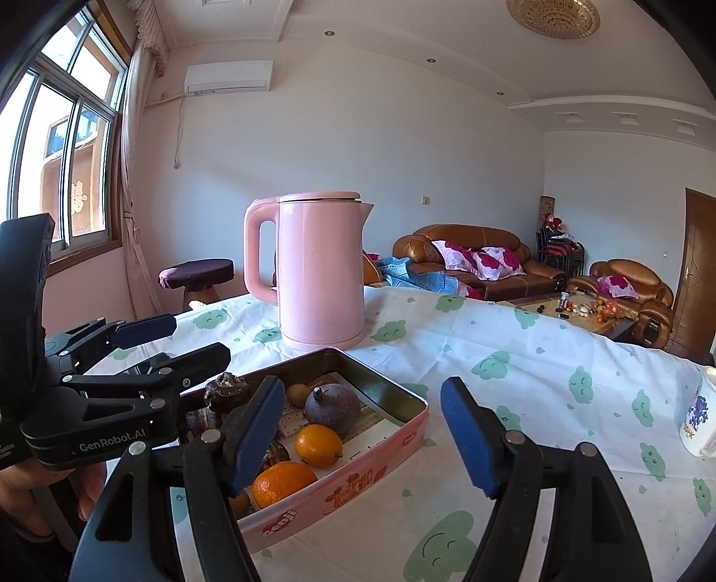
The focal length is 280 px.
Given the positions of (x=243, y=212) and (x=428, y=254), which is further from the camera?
(x=428, y=254)

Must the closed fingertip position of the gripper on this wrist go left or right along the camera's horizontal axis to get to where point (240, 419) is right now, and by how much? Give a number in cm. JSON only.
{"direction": "left", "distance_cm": 4.1}

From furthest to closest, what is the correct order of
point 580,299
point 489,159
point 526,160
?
point 526,160 → point 489,159 → point 580,299

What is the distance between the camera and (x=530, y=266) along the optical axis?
2957mm

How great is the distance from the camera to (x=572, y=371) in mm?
308

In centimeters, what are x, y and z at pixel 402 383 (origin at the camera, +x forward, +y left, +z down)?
(32.5, -5.0, 9.1)

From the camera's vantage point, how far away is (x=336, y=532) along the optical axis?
148mm

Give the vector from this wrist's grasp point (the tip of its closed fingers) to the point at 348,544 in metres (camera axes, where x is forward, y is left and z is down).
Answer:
(0.009, 0.010, 0.127)

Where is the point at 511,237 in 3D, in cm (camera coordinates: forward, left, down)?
(313.8, -196.3, -92.9)

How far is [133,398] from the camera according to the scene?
0.289ft

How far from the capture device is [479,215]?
3.177m

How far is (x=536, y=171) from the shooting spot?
3.399 m

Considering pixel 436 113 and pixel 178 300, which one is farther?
pixel 436 113

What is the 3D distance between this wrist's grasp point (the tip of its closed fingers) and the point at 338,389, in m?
0.120

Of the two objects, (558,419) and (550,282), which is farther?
(550,282)

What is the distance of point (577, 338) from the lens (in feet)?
1.060

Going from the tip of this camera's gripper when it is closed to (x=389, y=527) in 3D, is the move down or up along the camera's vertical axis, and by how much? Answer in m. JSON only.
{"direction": "down", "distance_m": 0.123}

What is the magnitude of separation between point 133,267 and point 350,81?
2.628m

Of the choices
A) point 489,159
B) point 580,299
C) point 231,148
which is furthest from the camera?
point 489,159

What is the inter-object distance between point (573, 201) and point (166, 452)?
15.944ft

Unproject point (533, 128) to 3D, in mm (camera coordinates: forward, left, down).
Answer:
(3120, -2815, -2945)

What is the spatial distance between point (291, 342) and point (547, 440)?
37.0 centimetres

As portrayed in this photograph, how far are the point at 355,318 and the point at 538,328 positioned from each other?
0.289m

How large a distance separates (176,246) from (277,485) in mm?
2524

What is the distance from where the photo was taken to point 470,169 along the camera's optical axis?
115.06 inches

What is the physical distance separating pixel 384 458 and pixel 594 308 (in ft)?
6.909

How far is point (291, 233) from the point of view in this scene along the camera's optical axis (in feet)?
1.202
